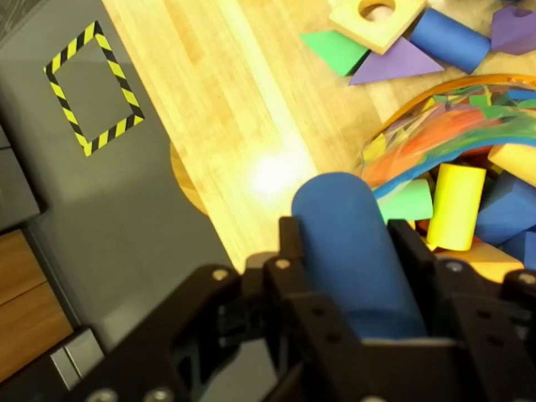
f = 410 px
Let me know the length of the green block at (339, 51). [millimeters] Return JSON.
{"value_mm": 65}
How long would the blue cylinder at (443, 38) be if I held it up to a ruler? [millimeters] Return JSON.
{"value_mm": 76}
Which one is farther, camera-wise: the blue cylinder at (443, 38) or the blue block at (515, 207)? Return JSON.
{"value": "blue cylinder"}
